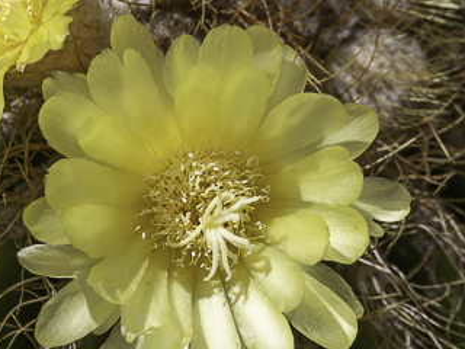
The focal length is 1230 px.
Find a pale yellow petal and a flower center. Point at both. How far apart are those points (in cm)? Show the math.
Pale yellow petal: pixel (214, 336), depth ≈ 17.0 cm
Flower center: pixel (205, 207), depth ≈ 17.1 cm
Gap in the image plane ≈ 1.8 cm
Depth gap = 17.1 - 17.0 = 0.1 cm
Total distance = √(gap in the image plane² + depth gap²) = √(1.8² + 0.1²) = 1.8 cm
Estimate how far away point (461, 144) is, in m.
0.218
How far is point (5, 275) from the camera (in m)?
0.192
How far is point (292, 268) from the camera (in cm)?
16.7
